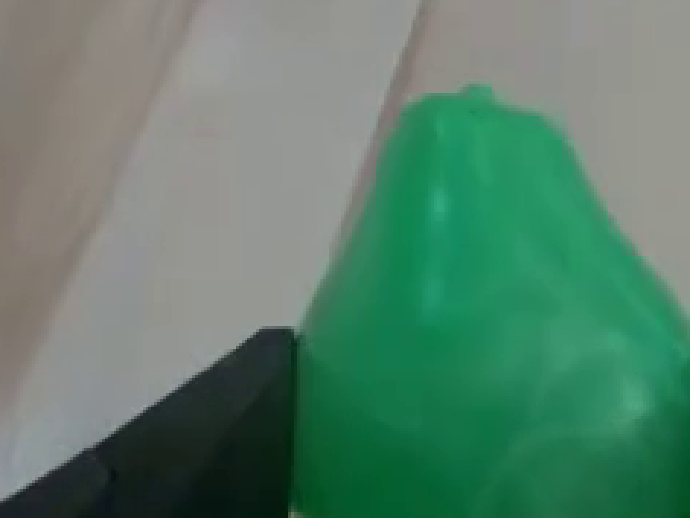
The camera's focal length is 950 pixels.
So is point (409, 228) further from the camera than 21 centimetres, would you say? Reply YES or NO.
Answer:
NO
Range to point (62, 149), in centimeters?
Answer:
19 centimetres
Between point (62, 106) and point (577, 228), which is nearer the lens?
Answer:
point (577, 228)
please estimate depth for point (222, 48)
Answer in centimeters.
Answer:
20 centimetres
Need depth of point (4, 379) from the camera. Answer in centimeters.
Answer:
18 centimetres
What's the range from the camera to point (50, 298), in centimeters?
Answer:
18 centimetres
